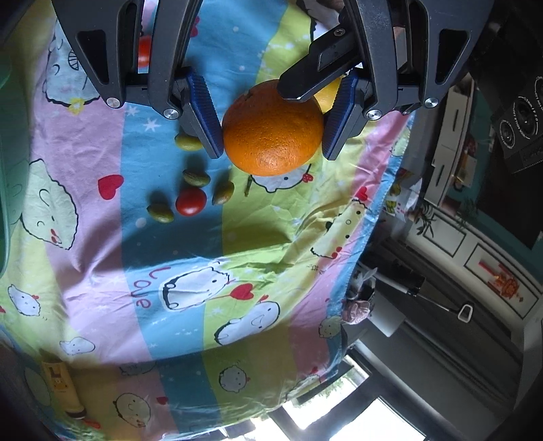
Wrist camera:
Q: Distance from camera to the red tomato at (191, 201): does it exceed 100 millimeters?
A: Yes.
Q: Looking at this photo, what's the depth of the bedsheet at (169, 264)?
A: 202 millimeters.
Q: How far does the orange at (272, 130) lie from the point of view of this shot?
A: 97 millimeters.
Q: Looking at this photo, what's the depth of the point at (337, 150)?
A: 104 millimeters.
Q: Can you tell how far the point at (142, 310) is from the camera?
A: 233 millimeters.
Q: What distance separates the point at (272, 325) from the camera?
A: 468 millimeters.
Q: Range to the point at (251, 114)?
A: 97 millimeters.
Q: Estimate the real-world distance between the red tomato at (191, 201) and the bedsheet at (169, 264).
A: 75 millimeters.
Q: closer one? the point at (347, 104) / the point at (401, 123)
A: The point at (347, 104).
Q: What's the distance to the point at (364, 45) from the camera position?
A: 45 millimeters.
